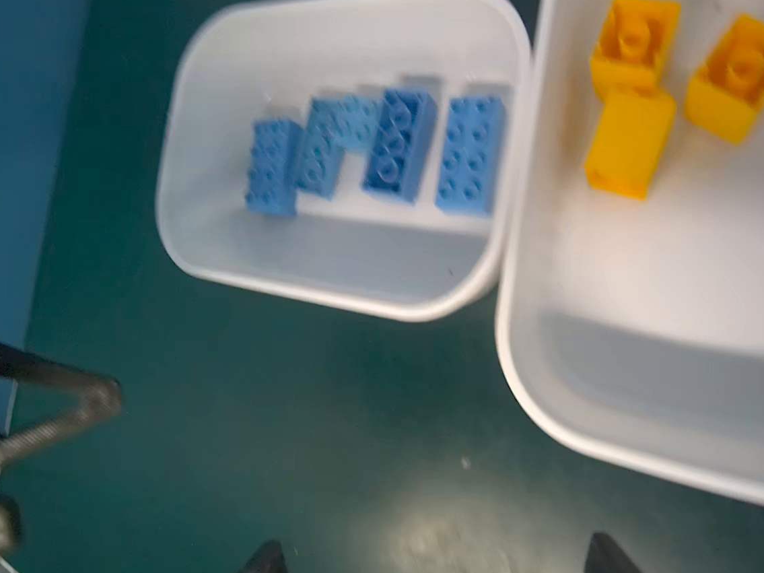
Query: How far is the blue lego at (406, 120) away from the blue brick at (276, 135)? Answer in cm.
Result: About 10.2 centimeters.
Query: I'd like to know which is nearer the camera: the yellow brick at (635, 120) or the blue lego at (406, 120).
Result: The yellow brick.
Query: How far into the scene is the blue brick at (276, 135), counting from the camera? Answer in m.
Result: About 0.326 meters.
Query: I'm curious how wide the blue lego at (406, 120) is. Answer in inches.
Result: About 1.4 inches.
